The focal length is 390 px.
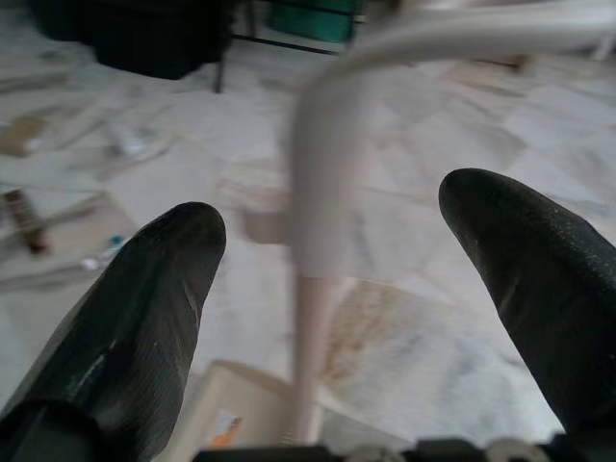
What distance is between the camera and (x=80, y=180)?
101.2 centimetres

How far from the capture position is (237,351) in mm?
776

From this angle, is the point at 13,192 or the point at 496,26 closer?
the point at 496,26

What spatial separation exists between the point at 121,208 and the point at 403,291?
0.72 metres

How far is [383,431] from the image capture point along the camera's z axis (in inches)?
27.81

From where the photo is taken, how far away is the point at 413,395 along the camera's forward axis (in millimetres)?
755

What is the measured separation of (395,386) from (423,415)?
71 mm

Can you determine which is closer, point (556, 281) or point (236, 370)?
point (556, 281)

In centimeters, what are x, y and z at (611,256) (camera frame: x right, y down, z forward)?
(4.7, 0.5, 6.0)

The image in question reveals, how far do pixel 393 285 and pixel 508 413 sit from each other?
0.34 metres

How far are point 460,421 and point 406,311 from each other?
0.24m

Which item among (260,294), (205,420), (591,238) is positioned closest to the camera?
(591,238)

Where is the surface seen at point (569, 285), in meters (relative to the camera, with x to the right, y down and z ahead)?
(0.042, 0.009, 0.062)

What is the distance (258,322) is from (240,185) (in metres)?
0.40

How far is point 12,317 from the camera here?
80.4 cm

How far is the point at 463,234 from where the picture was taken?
0.10 meters

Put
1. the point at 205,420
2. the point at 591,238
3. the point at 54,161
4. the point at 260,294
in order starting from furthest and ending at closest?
the point at 54,161, the point at 260,294, the point at 205,420, the point at 591,238

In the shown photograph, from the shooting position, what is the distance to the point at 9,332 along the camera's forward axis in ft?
2.59

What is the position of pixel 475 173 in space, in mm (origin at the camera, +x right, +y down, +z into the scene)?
(43, -13, 98)

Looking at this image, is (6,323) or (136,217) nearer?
(6,323)

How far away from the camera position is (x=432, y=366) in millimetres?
797

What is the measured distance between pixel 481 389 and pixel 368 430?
25.3 cm

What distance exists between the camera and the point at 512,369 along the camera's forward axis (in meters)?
0.81
